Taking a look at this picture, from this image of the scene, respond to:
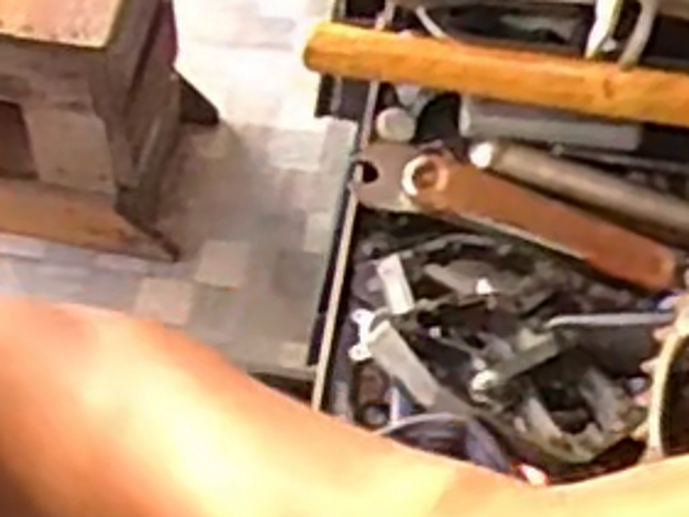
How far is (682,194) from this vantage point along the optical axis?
2.583 feet

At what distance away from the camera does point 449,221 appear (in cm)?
77.3

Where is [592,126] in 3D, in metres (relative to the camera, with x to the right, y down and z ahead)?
(0.135, -0.071, 0.783)

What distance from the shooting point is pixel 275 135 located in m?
1.91

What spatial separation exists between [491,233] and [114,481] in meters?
0.45

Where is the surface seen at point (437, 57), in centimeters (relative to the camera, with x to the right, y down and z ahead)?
(5.1, -11.1, 79.2)

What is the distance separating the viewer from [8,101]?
1.55 metres

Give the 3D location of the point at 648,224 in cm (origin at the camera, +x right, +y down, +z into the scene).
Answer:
(16.2, -1.7, 76.1)

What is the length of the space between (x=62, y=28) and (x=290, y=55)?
0.56m

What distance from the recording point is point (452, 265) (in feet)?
2.45

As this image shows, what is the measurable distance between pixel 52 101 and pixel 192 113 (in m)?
0.37

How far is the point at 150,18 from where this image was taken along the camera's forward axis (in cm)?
166.0

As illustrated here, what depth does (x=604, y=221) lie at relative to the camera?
0.77 m

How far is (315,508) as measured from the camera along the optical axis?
293 millimetres

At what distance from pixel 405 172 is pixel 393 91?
0.06 m

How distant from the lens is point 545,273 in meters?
0.76
